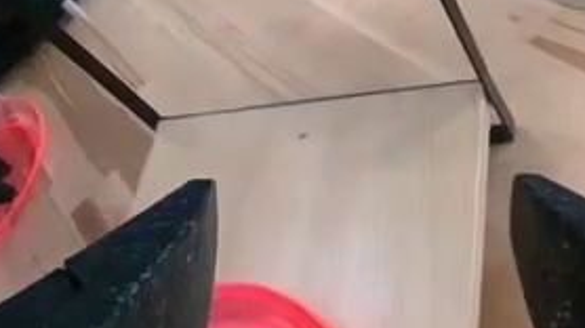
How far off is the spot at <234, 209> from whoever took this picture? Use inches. ~13.6 inches
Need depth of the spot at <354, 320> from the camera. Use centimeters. ~28.6 centimeters
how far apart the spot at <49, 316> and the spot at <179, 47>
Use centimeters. ~46.7 centimeters
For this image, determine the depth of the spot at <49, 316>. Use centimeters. ~6.5 centimeters
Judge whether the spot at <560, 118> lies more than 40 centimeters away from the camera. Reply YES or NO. NO
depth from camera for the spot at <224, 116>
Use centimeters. ~38.3 centimeters
